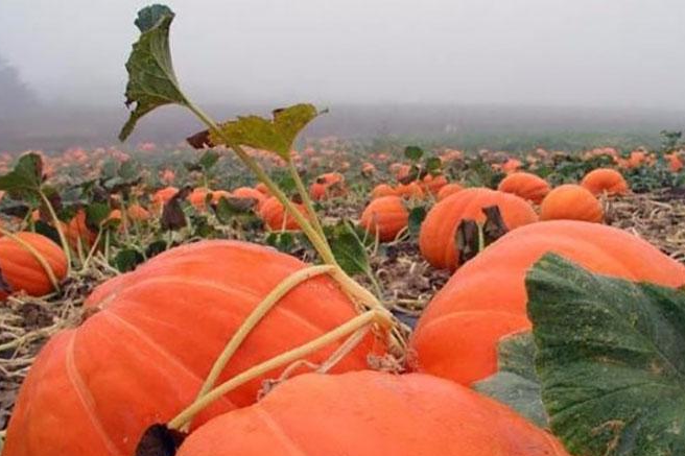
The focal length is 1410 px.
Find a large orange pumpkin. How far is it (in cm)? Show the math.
Position in the image: (160, 357)
Opposite edges: (3, 451), (326, 276)
Size in pixels = sqrt((326 - 3)^2 + (451 - 276)^2) = 367 px
Physical size: about 39.2 cm
Depth = focal length * physical size / size in pixels = 1410 * 39.2 / 367 = 150.6 cm
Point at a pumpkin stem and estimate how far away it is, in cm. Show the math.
Position in the image: (279, 362)
Opposite edges: (168, 423), (383, 310)
Size in pixels = sqrt((383 - 168)^2 + (423 - 310)^2) = 243 px
Physical size: about 23.7 cm
Depth = focal length * physical size / size in pixels = 1410 * 23.7 / 243 = 137.5 cm
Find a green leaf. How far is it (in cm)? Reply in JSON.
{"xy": [648, 375], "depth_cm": 116.5}
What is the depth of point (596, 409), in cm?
115.0
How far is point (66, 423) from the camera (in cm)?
145.7
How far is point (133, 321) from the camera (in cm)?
152.5
